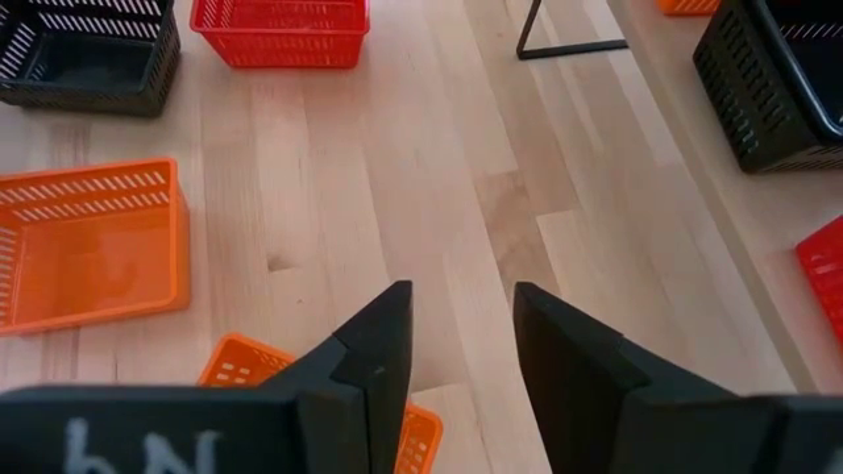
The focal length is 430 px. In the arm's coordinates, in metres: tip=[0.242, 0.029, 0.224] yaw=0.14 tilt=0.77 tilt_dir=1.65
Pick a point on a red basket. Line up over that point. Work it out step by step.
Red basket: pixel (265, 33)
Spot straight below the gripper: (416, 387)
Gap right in the image ≈ -0.141 m
Gap up in the image ≈ 0.291 m
Image right, in the arm's axes = (cos(yaw), sin(yaw)) = (cos(0.14), sin(0.14)) = (0.990, 0.140)
Image up, in the arm's axes = (-sin(yaw), cos(yaw)) = (-0.140, 0.990)
Move = gap right × image right + gap up × image up = -0.141 × (0.990, 0.140) + 0.291 × (-0.140, 0.990) = (-0.180, 0.268) m
Target = tip + move = (0.242, 0.029) + (-0.180, 0.268) = (0.062, 0.297) m
Length of the move = √((-0.180)² + 0.268²) = 0.323 m
Already lined up (within 0.02 m)? 0.323 ≥ 0.02, so no
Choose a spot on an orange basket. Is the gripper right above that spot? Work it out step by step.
Orange basket: pixel (95, 250)
Spot straight below the gripper: (416, 387)
Gap right in the image ≈ -0.263 m
Gap up in the image ≈ 0.101 m
Image right, in the arm's axes = (cos(yaw), sin(yaw)) = (cos(0.14), sin(0.14)) = (0.990, 0.140)
Image up, in the arm's axes = (-sin(yaw), cos(yaw)) = (-0.140, 0.990)
Move = gap right × image right + gap up × image up = -0.263 × (0.990, 0.140) + 0.101 × (-0.140, 0.990) = (-0.275, 0.063) m
Target = tip + move = (0.242, 0.029) + (-0.275, 0.063) = (-0.033, 0.092) m
Length of the move = √((-0.275)² + 0.063²) = 0.282 m
Lined up (within 0.02 m)? 0.282 ≥ 0.02, so no
